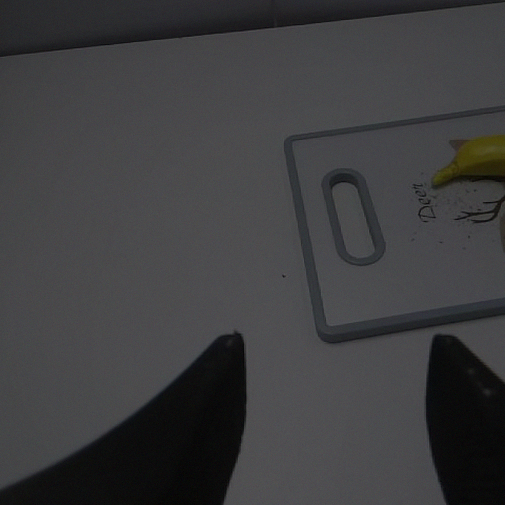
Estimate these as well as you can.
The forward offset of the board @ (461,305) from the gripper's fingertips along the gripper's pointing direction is two hundred twenty-six millimetres.
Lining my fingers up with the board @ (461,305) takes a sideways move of ninety-three millimetres right.
